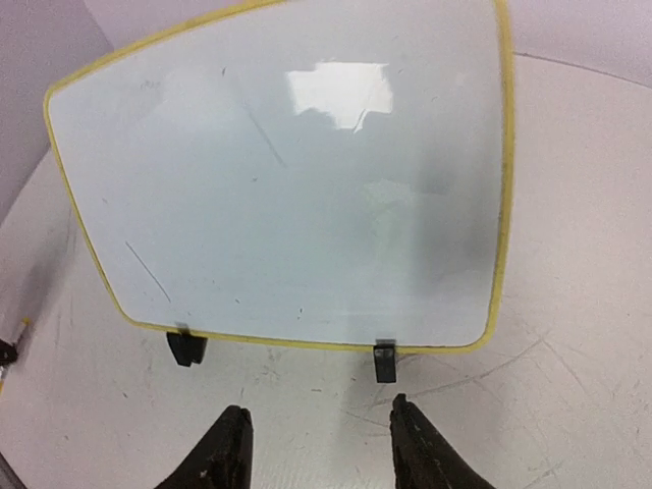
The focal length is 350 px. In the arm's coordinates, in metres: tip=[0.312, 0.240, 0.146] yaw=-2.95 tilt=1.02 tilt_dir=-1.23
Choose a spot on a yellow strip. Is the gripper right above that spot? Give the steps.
Yellow strip: at (227, 12)
Going straight down, the gripper lands at: (371, 427)
Gap right in the picture: about -0.036 m
Gap up in the picture: about 0.170 m
Picture right, in the arm's axes = (cos(yaw), sin(yaw)) = (cos(-2.95), sin(-2.95)) = (-0.982, -0.190)
Picture up, in the arm's axes = (-sin(yaw), cos(yaw)) = (0.190, -0.982)
Move = gap right * picture right + gap up * picture up = -0.036 * (-0.982, -0.190) + 0.170 * (0.190, -0.982) = (0.068, -0.160) m
New position = tip + move = (0.312, 0.240) + (0.068, -0.160) = (0.380, 0.080) m
Length of the move = sqrt(0.068^2 + (-0.160)^2) = 0.174 m
Lined up (within 0.02 m)? 0.174 >= 0.02, so no
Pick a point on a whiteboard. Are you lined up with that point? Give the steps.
Whiteboard: at (286, 170)
Going straight down, the gripper lands at: (371, 427)
Gap right in the picture: about -0.025 m
Gap up in the picture: about 0.126 m
Picture right, in the arm's axes = (cos(yaw), sin(yaw)) = (cos(-2.95), sin(-2.95)) = (-0.982, -0.190)
Picture up, in the arm's axes = (-sin(yaw), cos(yaw)) = (0.190, -0.982)
Move = gap right * picture right + gap up * picture up = -0.025 * (-0.982, -0.190) + 0.126 * (0.190, -0.982) = (0.048, -0.119) m
New position = tip + move = (0.312, 0.240) + (0.048, -0.119) = (0.360, 0.121) m
Length of the move = sqrt(0.048^2 + (-0.119)^2) = 0.128 m
Lined up (within 0.02 m)? 0.128 >= 0.02, so no
